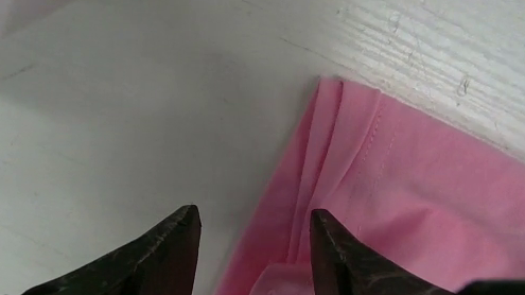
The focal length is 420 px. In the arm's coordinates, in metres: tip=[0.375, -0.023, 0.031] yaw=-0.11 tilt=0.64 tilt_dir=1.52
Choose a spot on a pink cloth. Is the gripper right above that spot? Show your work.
Pink cloth: pixel (447, 206)
Where the gripper would land: (256, 203)
Offset right in the image ≈ 0.071 m
Offset up in the image ≈ 0.002 m
Image right, in the arm's axes = (cos(yaw), sin(yaw)) = (cos(-0.11), sin(-0.11)) = (0.994, -0.110)
Image up, in the arm's axes = (-sin(yaw), cos(yaw)) = (0.110, 0.994)
Move = offset right · image right + offset up · image up = 0.071 · (0.994, -0.110) + 0.002 · (0.110, 0.994) = (0.071, -0.006) m
Target = tip + move = (0.375, -0.023) + (0.071, -0.006) = (0.446, -0.029) m
Length of the move = √(0.071² + (-0.006)²) = 0.071 m
Lined up (within 0.02 m)? 0.071 ≥ 0.02, so no
